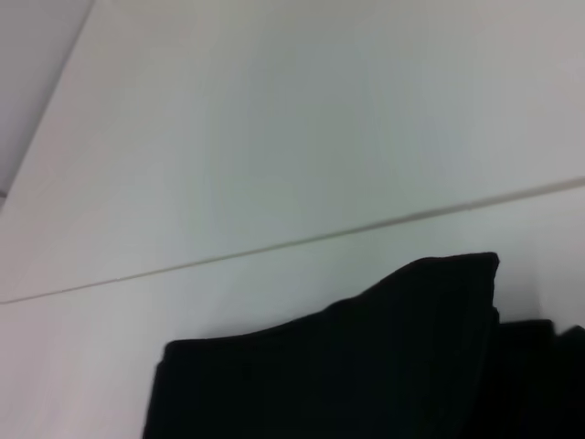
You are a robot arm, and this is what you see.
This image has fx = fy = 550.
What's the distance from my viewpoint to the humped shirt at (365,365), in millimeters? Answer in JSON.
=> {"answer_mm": 293}
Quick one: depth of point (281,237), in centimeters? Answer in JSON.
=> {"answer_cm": 40.8}
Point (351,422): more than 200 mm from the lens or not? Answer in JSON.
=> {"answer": true}
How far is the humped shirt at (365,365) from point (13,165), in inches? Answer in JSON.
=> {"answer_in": 29.0}
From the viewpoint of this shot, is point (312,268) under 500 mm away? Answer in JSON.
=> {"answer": true}
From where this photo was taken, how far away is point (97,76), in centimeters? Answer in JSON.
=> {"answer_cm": 79.6}
